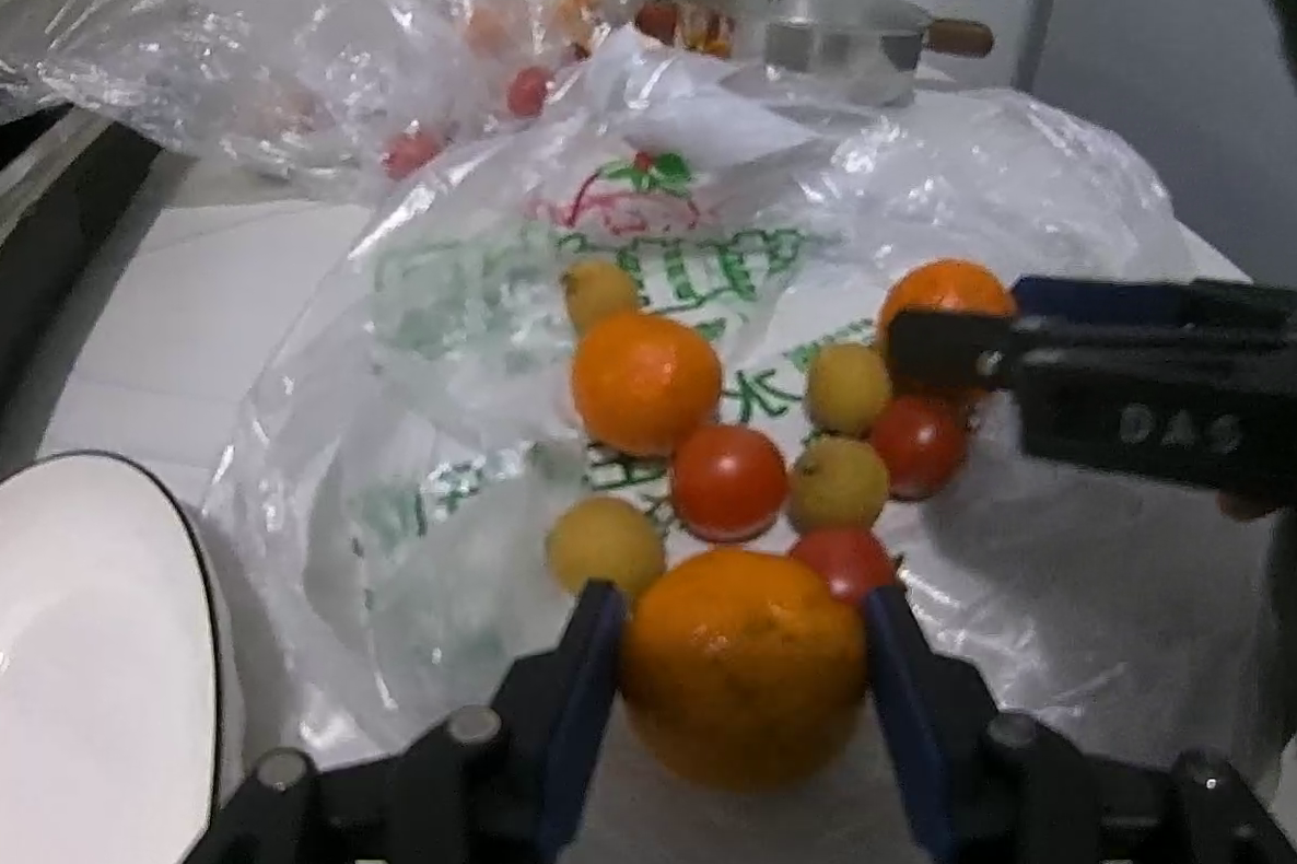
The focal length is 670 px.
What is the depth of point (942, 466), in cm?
17.1
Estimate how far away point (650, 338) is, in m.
0.166
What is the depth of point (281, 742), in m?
0.113
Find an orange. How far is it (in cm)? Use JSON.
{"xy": [739, 648], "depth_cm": 9.8}
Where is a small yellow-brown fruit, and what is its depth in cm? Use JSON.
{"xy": [599, 539], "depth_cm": 13.9}
